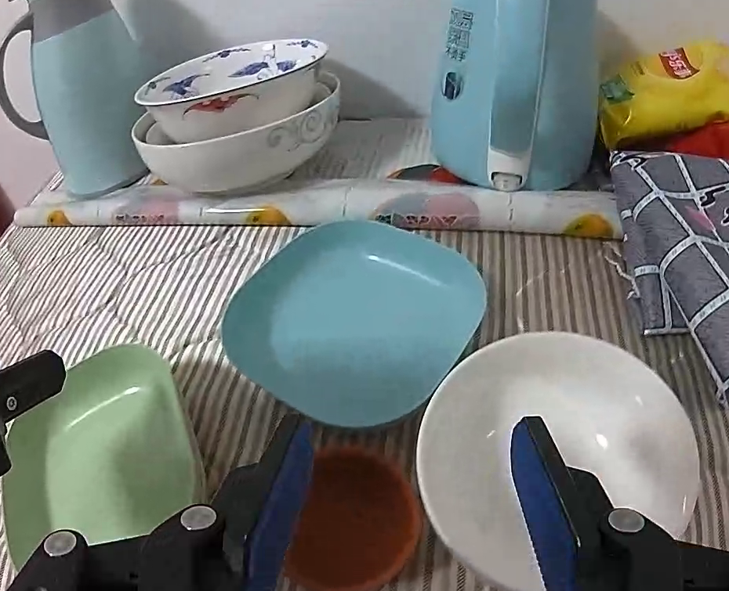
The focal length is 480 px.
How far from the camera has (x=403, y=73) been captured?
1.539 feet

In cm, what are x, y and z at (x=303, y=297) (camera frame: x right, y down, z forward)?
(-4.0, 0.2, 32.0)

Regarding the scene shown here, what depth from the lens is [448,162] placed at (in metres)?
0.392

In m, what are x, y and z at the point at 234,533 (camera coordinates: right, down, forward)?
(-0.023, 0.041, 0.074)

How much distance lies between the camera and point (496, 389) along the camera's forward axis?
0.701 feet

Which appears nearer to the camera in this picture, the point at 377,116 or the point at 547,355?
the point at 547,355

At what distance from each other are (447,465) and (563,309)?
15.7cm

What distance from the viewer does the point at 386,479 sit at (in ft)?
0.691

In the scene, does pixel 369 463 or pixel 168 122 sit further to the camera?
pixel 168 122

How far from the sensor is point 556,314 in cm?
29.5

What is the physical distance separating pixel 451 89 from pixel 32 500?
40.9 cm

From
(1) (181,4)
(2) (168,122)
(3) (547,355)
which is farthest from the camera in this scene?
(1) (181,4)

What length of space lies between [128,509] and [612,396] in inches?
10.31

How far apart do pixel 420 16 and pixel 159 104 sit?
0.264 m

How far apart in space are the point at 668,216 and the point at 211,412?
1.000ft

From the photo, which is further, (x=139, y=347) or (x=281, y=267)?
(x=281, y=267)

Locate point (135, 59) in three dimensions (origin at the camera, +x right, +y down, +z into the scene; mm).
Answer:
(-245, -245, 422)

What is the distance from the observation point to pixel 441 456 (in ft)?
0.620

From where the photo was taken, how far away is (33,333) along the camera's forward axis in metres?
0.340

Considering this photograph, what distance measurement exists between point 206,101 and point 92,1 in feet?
0.682

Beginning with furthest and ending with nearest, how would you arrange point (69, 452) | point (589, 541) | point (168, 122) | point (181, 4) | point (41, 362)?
point (181, 4) > point (168, 122) > point (69, 452) > point (41, 362) > point (589, 541)

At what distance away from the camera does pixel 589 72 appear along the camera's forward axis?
0.314 meters

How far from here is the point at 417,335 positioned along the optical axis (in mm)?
288
